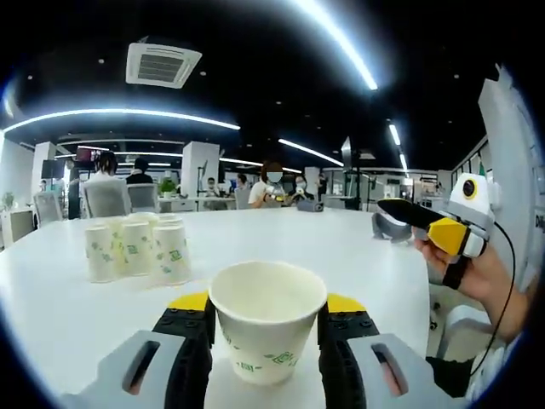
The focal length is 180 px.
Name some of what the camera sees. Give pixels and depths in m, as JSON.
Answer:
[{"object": "paper cup", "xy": [266, 331], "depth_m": 0.074}]

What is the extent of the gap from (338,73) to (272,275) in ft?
10.02

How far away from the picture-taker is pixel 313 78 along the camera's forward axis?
88.78 inches

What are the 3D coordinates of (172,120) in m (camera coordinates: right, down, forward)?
(-2.412, -2.259, 3.543)

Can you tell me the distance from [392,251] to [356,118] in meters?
3.93

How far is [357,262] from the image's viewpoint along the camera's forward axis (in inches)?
14.31

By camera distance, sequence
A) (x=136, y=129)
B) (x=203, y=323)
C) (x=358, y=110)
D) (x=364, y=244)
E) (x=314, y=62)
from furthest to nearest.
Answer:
(x=136, y=129) → (x=358, y=110) → (x=314, y=62) → (x=364, y=244) → (x=203, y=323)

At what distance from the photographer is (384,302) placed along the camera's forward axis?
197mm

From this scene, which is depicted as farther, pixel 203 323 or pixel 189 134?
pixel 189 134

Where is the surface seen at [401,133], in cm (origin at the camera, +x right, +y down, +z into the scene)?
(333.7, -201.3, 336.2)

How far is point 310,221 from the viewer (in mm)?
941

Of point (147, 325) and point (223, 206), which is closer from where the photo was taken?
point (147, 325)

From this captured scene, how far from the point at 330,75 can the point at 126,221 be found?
3072 mm

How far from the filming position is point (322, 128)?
4061mm

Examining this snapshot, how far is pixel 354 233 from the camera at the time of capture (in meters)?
0.65

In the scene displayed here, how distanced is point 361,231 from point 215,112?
12.865 ft

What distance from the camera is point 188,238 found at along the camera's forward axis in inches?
19.78

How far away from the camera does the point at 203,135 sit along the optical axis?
4591 millimetres
